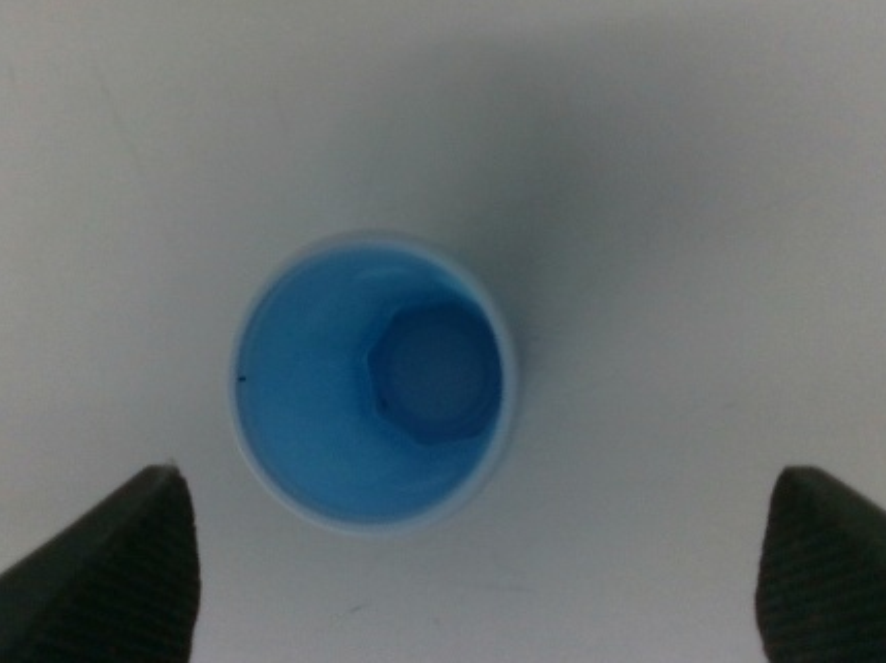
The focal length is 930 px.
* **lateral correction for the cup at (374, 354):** left
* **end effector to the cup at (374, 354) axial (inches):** 6.7
